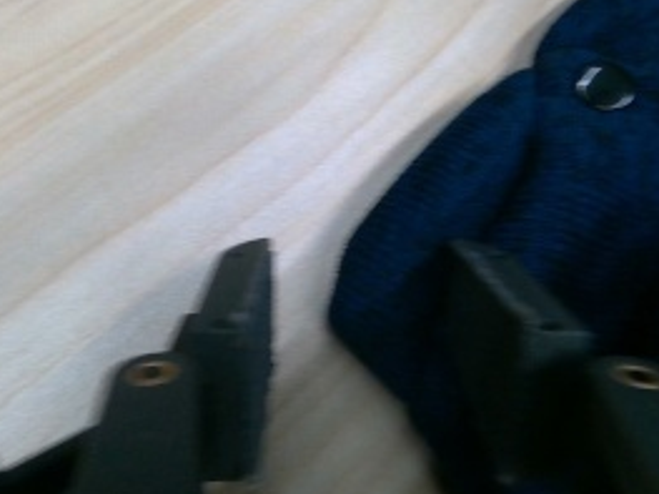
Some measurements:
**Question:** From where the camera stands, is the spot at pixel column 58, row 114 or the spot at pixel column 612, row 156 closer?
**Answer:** the spot at pixel column 612, row 156

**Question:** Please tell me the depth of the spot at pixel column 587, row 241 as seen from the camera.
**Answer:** roughly 9.8cm

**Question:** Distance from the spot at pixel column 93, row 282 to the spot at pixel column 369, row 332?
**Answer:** roughly 5.8cm

